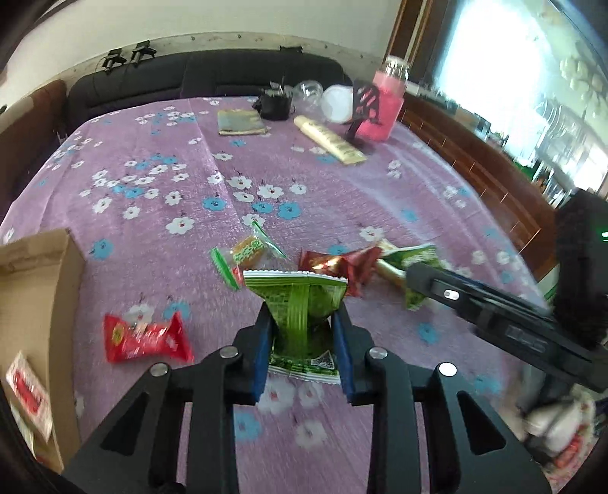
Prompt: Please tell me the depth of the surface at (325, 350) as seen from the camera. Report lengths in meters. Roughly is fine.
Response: 0.11 m.

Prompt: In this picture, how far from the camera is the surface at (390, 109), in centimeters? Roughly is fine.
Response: 35 cm.

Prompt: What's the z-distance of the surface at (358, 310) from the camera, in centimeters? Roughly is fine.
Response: 18 cm.

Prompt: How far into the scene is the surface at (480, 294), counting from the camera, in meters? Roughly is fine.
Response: 0.10 m.

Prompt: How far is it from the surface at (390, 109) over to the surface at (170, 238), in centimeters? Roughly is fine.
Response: 41 cm.

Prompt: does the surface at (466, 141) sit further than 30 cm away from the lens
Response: Yes.

